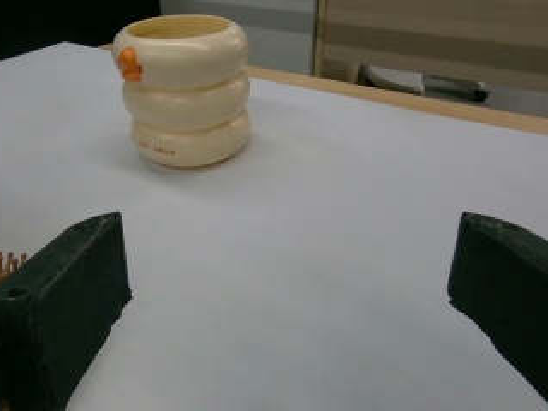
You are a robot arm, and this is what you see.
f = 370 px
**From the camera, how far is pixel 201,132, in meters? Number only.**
0.282

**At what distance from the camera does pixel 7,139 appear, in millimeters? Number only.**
338

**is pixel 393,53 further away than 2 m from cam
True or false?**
false

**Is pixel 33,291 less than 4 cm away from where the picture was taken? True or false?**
false

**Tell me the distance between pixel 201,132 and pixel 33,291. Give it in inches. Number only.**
9.2

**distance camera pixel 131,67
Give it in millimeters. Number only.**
244

